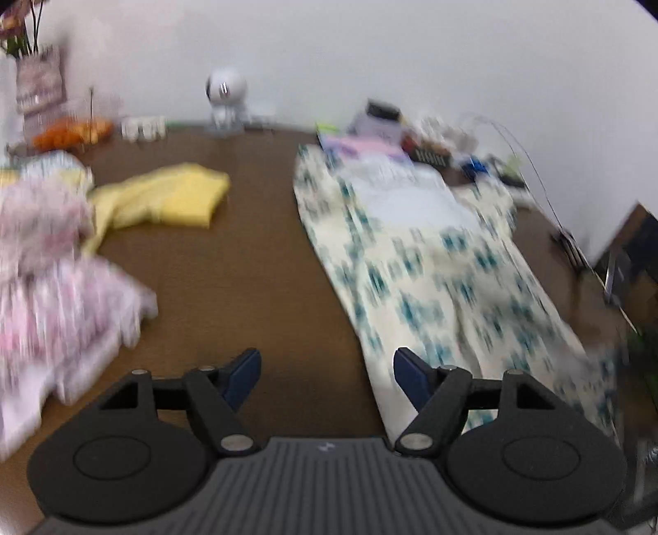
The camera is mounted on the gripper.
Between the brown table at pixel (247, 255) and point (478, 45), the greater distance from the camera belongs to point (478, 45).
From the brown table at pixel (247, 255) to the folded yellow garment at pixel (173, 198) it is 0.11 m.
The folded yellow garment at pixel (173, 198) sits 0.29 m from the camera.
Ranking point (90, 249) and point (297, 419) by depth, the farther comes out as point (90, 249).
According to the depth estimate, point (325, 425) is 0.18 m from the camera.
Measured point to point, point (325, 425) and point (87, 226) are 0.27 m apart.
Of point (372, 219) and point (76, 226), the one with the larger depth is point (372, 219).
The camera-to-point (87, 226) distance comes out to 0.23 m.
